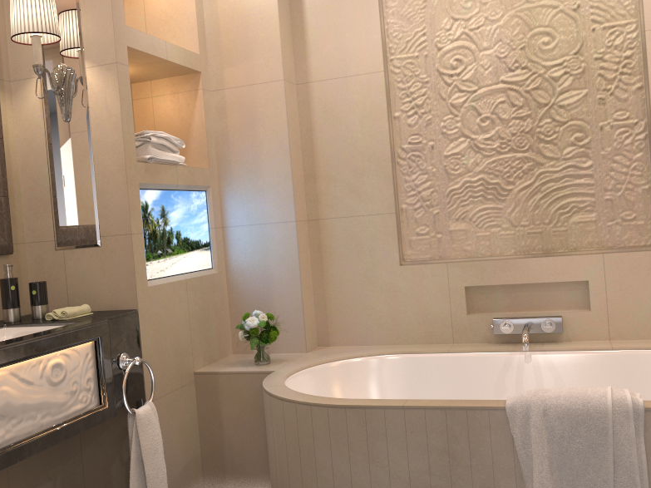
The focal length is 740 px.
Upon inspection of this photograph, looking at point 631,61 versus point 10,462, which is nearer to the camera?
point 10,462

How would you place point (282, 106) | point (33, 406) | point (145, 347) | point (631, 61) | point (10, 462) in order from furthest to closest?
point (282, 106) > point (631, 61) > point (145, 347) > point (33, 406) > point (10, 462)

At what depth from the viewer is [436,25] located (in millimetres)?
3267

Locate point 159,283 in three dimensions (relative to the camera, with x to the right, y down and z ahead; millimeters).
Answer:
(-657, 158, 2891)

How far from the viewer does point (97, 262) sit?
2783 mm

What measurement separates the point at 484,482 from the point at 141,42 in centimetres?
204

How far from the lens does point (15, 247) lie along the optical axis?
9.28ft

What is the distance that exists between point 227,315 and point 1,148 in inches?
49.2

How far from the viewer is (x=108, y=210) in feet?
9.04

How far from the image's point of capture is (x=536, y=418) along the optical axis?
2.11m

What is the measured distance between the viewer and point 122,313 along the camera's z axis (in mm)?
2631

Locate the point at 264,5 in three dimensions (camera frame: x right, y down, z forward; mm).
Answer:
(-275, -1081, 3324)

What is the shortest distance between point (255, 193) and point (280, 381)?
0.98 meters

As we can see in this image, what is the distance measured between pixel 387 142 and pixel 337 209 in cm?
38

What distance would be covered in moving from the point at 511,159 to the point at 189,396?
5.57ft

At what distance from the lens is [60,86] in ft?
9.07

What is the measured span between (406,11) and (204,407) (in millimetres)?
1950

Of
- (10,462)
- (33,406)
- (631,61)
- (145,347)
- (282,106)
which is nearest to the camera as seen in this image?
(10,462)

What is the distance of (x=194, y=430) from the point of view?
308 cm

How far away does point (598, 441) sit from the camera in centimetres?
208

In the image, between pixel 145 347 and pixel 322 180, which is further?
pixel 322 180

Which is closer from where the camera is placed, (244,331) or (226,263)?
(244,331)

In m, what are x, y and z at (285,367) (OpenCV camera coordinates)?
(-0.16, 0.51, 3.04)
